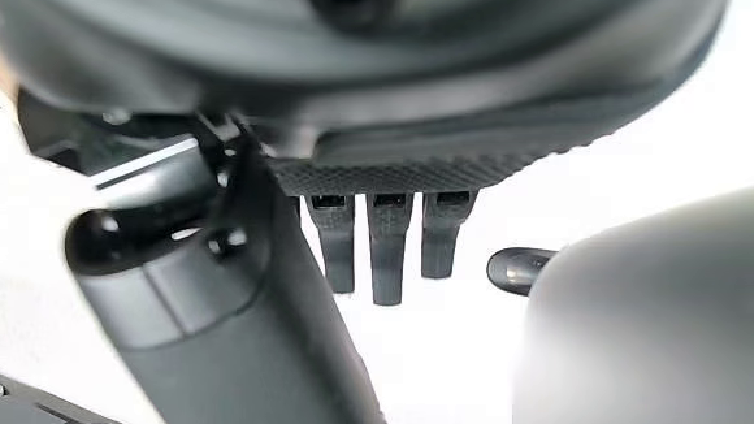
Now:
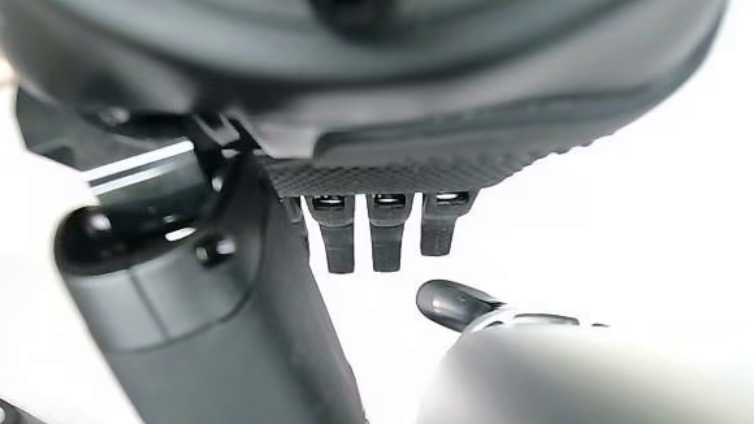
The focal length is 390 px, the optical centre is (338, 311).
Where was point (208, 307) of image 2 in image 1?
moved
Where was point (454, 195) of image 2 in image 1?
on the gripper
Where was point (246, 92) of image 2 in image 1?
on the gripper
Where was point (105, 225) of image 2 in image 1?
on the gripper
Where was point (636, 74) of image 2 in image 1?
on the gripper
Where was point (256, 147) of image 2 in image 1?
on the gripper
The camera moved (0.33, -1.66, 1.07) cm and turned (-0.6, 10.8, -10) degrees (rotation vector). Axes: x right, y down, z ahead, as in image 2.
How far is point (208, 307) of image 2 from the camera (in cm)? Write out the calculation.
Same point in image 1: it moved, so can't triangulate
Depth by eye ≈ 5.7 cm
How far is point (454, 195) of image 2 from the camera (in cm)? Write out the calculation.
Same point in image 1: it moves with the camera, so can't triangulate
Depth by eye ≈ 12.5 cm
